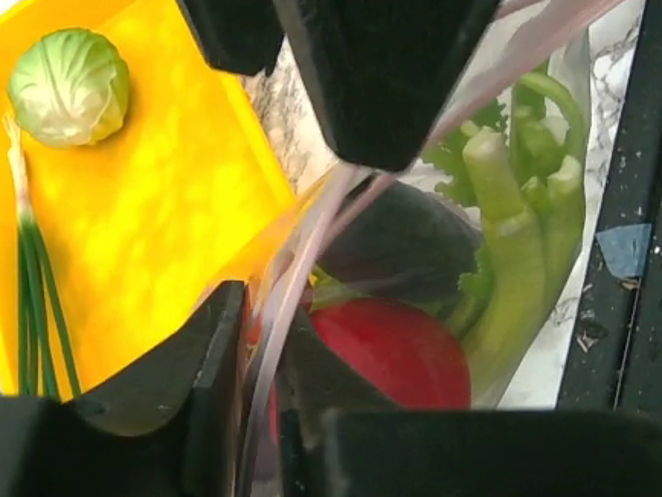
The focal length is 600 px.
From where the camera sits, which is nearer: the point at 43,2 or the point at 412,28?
the point at 412,28

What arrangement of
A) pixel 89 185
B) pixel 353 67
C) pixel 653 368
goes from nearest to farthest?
pixel 353 67 → pixel 653 368 → pixel 89 185

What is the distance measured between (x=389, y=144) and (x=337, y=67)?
14 millimetres

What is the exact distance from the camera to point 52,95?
0.439m

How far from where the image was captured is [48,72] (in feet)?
1.440

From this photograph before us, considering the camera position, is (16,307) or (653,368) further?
(16,307)

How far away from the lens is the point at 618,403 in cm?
36.2

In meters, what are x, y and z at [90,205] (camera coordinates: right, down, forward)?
(-0.206, -0.037, 0.496)

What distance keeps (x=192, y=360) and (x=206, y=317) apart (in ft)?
0.074

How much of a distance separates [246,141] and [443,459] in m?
0.454

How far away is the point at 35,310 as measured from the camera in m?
0.430

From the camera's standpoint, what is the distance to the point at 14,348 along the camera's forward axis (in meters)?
0.416

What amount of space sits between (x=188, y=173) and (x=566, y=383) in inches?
12.27

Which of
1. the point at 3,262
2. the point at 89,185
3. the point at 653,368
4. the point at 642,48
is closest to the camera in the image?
the point at 653,368

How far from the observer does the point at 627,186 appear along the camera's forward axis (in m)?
0.392

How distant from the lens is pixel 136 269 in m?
0.468

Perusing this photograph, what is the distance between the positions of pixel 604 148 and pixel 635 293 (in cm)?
9.5

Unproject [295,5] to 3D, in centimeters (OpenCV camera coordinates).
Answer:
(-0.4, -2.7, 6.5)

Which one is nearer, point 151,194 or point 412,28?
point 412,28

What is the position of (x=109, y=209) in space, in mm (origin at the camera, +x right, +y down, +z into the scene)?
(-188, -33, 490)

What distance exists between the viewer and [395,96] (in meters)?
0.075

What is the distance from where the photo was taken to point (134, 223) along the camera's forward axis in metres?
0.479

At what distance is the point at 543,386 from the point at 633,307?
2.82 inches
